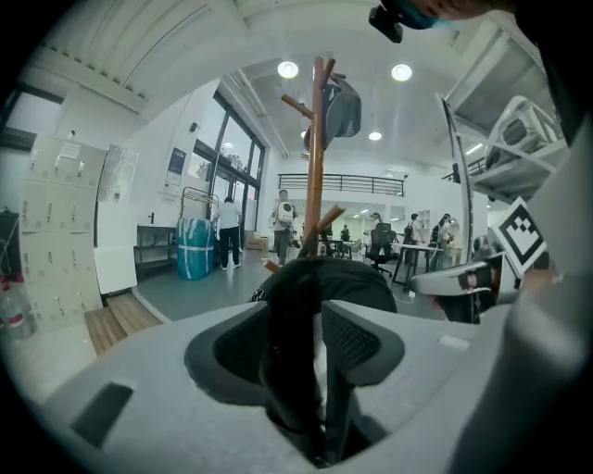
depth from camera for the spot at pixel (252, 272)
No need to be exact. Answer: Approx. 99 inches.
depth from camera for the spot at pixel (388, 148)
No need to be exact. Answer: Approx. 196 inches.
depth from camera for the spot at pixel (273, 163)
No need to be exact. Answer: Approx. 234 inches.
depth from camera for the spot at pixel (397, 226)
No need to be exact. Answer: Approx. 202 inches.
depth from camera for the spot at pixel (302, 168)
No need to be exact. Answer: Approx. 248 inches.
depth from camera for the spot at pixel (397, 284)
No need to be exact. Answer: Approx. 86 inches.
